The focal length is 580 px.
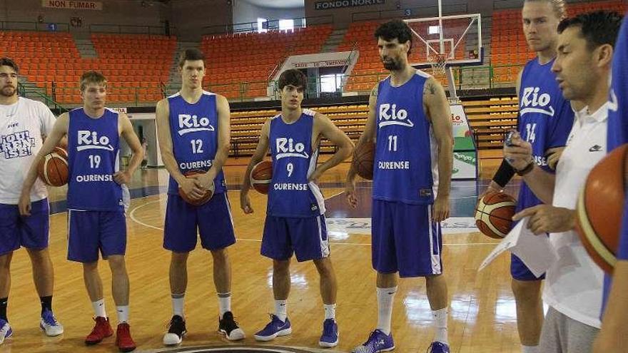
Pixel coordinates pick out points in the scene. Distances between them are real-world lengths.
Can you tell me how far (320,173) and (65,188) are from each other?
484 inches

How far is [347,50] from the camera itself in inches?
892

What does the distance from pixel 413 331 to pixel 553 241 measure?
2286 mm

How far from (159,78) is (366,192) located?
45.5 ft

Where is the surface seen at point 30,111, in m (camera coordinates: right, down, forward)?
(-2.04, -0.47, 4.19)

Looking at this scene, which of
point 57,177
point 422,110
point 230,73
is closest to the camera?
point 422,110

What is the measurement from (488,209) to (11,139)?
3.27m

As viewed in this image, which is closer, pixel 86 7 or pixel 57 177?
pixel 57 177

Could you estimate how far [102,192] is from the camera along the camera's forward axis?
3.90m

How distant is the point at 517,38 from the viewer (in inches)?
822

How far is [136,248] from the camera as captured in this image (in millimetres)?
7047

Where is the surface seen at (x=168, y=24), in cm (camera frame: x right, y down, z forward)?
(-653, -680, 2606)

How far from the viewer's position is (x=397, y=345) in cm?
362

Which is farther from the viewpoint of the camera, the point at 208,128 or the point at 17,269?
the point at 17,269

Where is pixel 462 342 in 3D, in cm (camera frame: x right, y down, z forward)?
(92, 103, 361)

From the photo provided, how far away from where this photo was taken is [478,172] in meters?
12.4

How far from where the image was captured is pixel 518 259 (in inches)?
106

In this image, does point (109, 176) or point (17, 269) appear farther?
point (17, 269)

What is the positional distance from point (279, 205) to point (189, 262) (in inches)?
108

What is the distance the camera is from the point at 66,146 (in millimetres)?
4195

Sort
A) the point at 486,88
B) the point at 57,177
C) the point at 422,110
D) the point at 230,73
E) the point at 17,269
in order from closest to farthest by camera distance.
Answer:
the point at 422,110 < the point at 57,177 < the point at 17,269 < the point at 486,88 < the point at 230,73

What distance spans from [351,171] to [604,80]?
229 centimetres

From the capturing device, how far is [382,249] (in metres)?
3.41
